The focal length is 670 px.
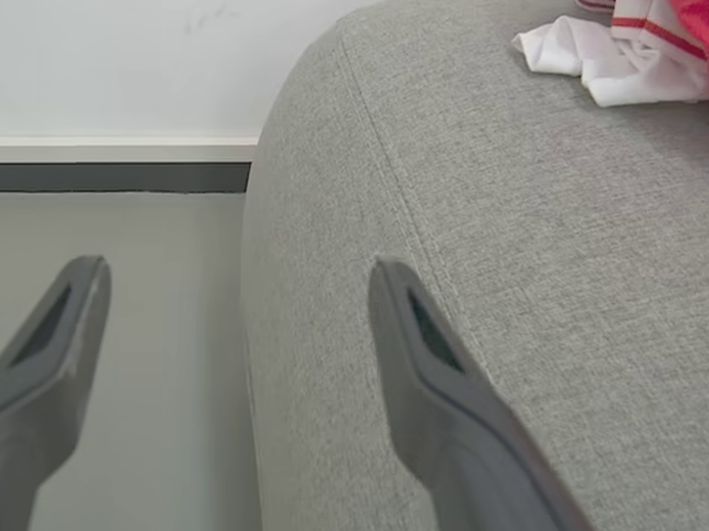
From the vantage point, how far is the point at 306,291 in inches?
10.99

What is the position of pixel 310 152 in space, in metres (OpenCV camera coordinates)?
(-0.021, -0.054, 0.312)

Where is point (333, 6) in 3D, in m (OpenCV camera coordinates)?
(-0.020, -0.244, 0.613)

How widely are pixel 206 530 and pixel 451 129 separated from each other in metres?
0.355

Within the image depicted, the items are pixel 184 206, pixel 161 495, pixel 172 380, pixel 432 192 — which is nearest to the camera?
pixel 432 192

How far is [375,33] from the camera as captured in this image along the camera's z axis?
33.9 cm

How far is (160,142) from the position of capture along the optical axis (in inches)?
26.50

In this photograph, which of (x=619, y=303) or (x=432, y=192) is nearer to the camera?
(x=619, y=303)

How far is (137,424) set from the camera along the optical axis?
0.523 meters

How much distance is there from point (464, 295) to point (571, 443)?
0.056 m

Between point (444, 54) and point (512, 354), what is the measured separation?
161 millimetres

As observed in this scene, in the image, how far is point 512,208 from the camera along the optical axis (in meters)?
0.234

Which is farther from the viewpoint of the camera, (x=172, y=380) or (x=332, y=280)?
(x=172, y=380)

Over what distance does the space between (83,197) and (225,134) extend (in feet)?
0.576

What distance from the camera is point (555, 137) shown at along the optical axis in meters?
0.255

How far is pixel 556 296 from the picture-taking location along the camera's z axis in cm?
20.8

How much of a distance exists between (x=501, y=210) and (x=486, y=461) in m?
0.169

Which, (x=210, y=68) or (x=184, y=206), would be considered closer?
(x=210, y=68)

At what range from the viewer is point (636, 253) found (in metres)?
0.214

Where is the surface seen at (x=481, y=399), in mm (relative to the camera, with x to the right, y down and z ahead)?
(15, 16, 82)

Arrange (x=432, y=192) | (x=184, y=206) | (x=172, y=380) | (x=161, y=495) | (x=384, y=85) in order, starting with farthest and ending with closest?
(x=184, y=206), (x=172, y=380), (x=161, y=495), (x=384, y=85), (x=432, y=192)

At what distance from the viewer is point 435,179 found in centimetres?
25.3

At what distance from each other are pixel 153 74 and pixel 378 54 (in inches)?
14.82
